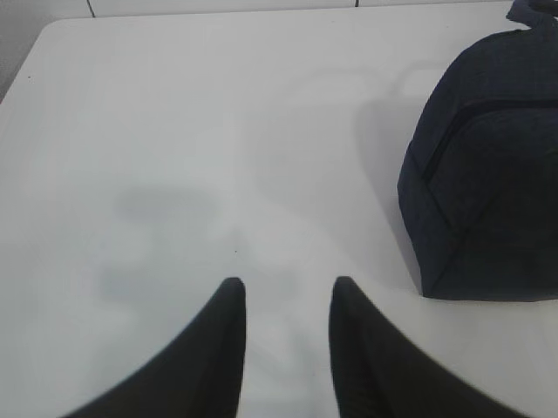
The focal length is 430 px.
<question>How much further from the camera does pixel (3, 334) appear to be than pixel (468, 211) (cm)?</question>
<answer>7.8 centimetres.</answer>
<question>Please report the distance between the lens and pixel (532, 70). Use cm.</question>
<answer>26.4 centimetres.</answer>
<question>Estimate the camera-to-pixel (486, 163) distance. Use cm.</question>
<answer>25.4 centimetres.</answer>
